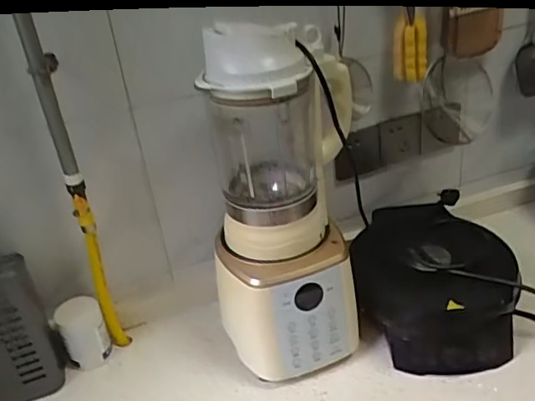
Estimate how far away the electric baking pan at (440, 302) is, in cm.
90.6
